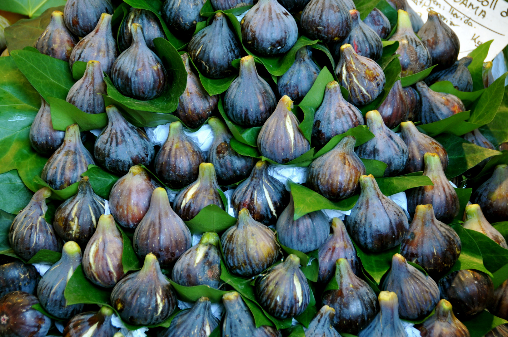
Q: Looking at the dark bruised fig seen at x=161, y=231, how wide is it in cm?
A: 4.5 cm.
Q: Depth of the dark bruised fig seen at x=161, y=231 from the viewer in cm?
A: 44.4 cm.
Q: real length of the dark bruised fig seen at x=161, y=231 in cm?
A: 6.5 cm.
